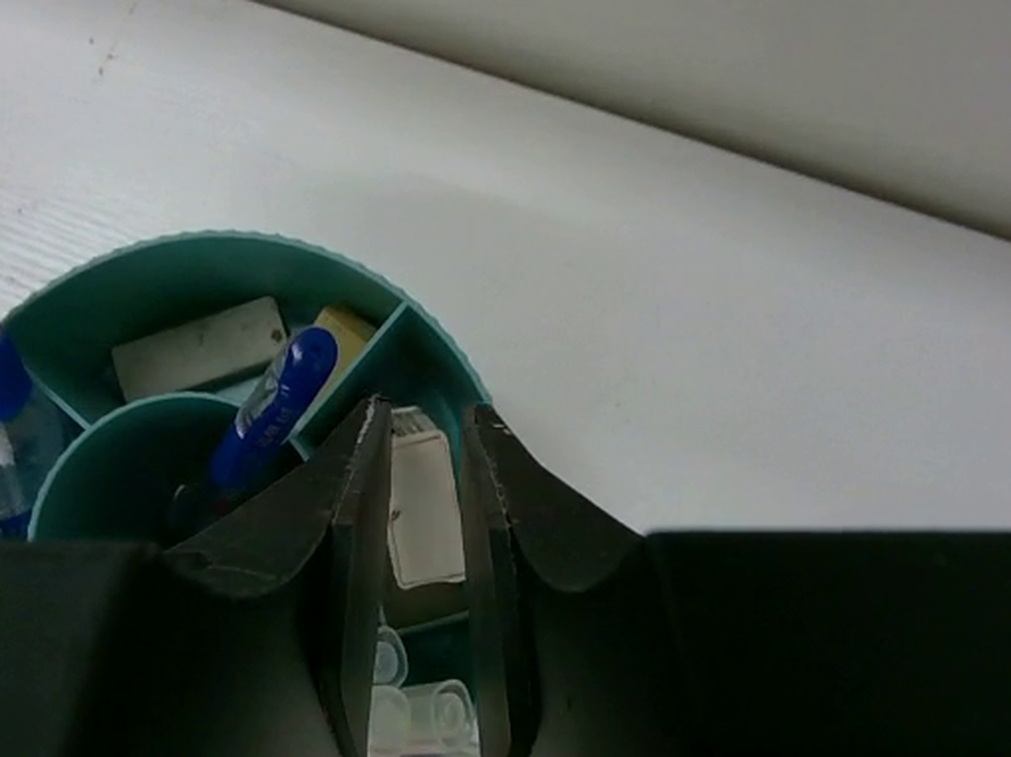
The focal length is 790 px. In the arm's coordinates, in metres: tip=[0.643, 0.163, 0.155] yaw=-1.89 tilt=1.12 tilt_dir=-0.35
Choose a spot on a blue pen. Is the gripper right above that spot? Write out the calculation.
Blue pen: pixel (298, 372)
Going straight down, the gripper lands at: (406, 467)
Offset right in the picture: about -0.025 m
Offset up in the picture: about 0.012 m
Picture right, in the arm's axes = (cos(yaw), sin(yaw)) = (cos(-1.89), sin(-1.89)) = (-0.314, -0.949)
Picture up, in the arm's axes = (-sin(yaw), cos(yaw)) = (0.949, -0.314)
Move = offset right * picture right + offset up * picture up = -0.025 * (-0.314, -0.949) + 0.012 * (0.949, -0.314) = (0.019, 0.020) m
Goal = tip + move = (0.643, 0.163) + (0.019, 0.020) = (0.662, 0.183) m
Length of the move = sqrt(0.019^2 + 0.020^2) = 0.028 m
Lined up (within 0.02 m)? 0.028 >= 0.02, so no
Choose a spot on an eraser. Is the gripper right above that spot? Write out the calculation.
Eraser: pixel (215, 350)
Going straight down, the gripper lands at: (406, 467)
Offset right in the picture: about -0.060 m
Offset up in the picture: about 0.032 m
Picture right, in the arm's axes = (cos(yaw), sin(yaw)) = (cos(-1.89), sin(-1.89)) = (-0.314, -0.949)
Picture up, in the arm's axes = (-sin(yaw), cos(yaw)) = (0.949, -0.314)
Move = offset right * picture right + offset up * picture up = -0.060 * (-0.314, -0.949) + 0.032 * (0.949, -0.314) = (0.049, 0.047) m
Goal = tip + move = (0.643, 0.163) + (0.049, 0.047) = (0.692, 0.210) m
Length of the move = sqrt(0.049^2 + 0.047^2) = 0.068 m
Lined up (within 0.02 m)? 0.068 >= 0.02, so no
